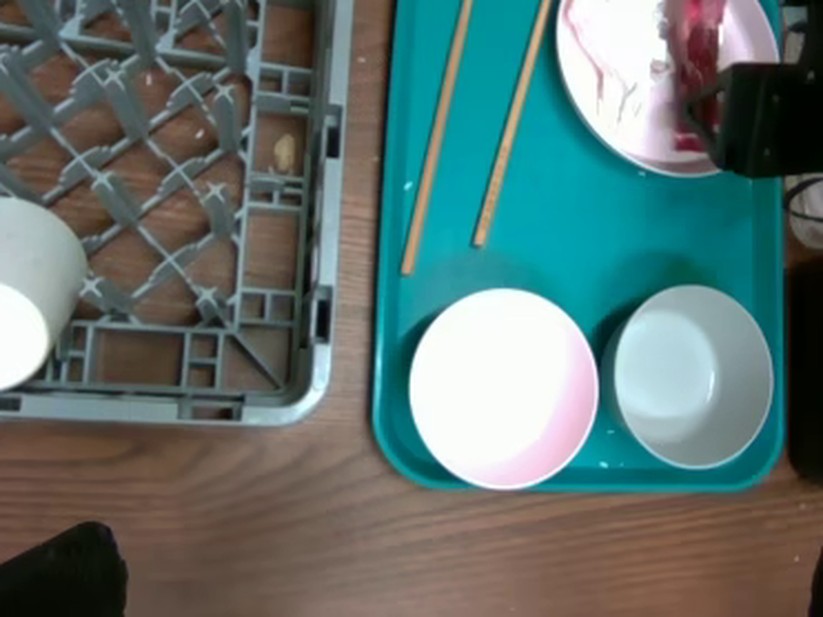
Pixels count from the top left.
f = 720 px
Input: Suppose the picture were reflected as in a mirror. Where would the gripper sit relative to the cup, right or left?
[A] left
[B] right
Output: A
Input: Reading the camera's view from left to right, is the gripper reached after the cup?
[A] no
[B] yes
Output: B
